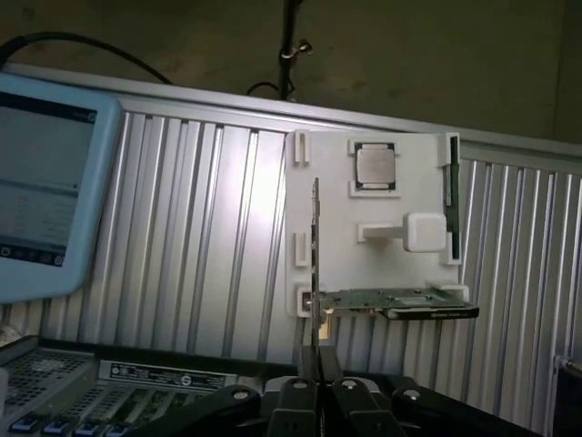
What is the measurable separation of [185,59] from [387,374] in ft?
4.110

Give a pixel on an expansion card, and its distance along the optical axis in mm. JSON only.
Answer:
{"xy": [400, 305], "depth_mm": 333}

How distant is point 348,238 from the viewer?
40.0cm

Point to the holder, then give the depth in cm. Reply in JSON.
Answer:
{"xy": [336, 228], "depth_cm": 40.0}

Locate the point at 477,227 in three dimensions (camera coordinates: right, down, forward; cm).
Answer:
(22.2, 0.5, 42.0)

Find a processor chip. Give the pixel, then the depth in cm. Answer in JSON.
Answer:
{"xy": [375, 166], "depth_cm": 39.4}

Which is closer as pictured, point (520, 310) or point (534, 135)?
point (520, 310)

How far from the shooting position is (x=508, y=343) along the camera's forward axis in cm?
41.6

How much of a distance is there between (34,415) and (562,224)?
0.559 meters

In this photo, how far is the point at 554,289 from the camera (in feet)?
1.384

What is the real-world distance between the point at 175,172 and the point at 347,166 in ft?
0.639

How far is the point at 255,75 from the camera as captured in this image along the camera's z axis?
1284mm

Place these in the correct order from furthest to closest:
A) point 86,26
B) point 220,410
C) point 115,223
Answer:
point 86,26 > point 115,223 > point 220,410

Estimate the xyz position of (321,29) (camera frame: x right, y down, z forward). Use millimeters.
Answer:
(116, -718, 1322)

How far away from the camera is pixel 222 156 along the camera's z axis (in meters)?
0.405

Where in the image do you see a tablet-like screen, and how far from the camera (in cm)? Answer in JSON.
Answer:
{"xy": [45, 181], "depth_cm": 36.2}

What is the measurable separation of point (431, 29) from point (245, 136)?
128.5 centimetres

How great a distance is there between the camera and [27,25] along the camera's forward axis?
4.074ft

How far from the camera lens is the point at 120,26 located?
49.78 inches

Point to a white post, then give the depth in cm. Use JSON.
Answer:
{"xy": [409, 231], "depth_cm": 26.4}

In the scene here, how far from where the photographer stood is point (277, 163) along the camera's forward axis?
409 millimetres

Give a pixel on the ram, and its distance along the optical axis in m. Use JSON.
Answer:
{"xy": [450, 205], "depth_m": 0.400}

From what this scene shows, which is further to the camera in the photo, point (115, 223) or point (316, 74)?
point (316, 74)
